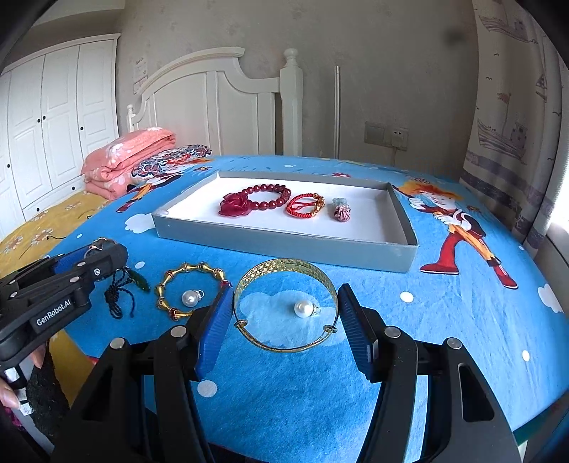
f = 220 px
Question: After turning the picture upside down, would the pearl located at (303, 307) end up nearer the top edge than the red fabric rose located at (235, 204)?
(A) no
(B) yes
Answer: (B) yes

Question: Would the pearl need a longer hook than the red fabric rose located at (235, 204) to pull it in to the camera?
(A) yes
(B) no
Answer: (B) no

